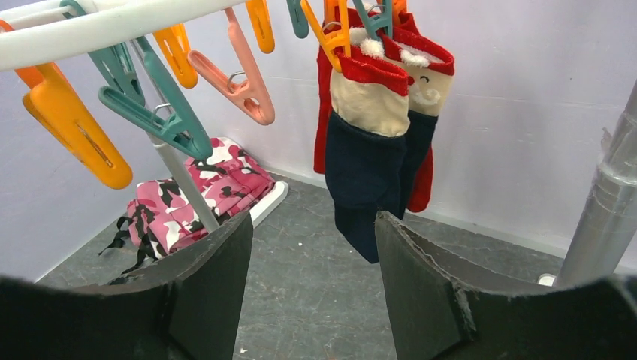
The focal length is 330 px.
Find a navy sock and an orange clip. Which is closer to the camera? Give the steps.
Navy sock: pixel (363, 154), depth ~ 26.4 cm
Orange clip: pixel (333, 40), depth ~ 21.0 cm
Comparison: 21.0 < 26.4
Answer: orange clip
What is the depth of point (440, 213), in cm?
59.9
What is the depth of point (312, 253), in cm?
59.0
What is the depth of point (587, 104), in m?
0.379
